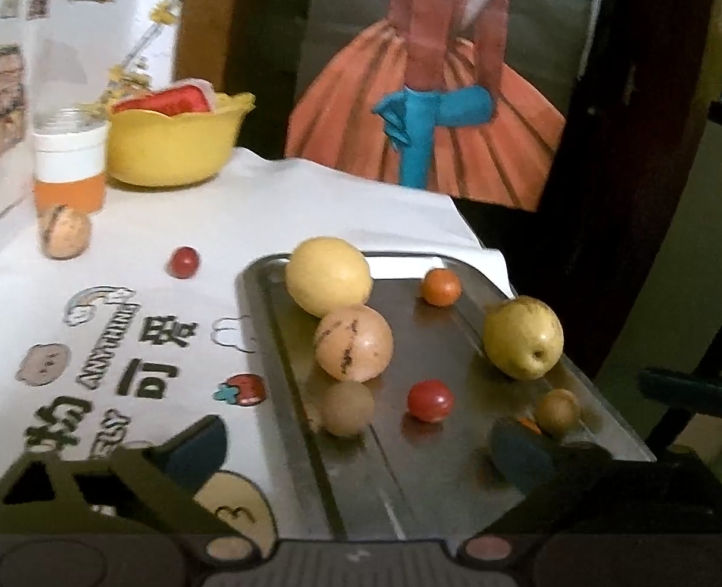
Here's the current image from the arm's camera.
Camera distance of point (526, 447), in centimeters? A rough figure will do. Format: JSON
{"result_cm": 11}

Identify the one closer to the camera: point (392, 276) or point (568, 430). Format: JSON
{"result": "point (568, 430)"}

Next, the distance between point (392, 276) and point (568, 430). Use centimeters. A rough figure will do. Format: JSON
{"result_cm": 20}

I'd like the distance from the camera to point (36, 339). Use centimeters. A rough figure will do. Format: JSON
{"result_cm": 23}

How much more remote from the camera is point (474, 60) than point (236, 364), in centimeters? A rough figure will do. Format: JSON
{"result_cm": 54}

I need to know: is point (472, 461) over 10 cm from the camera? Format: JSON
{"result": true}

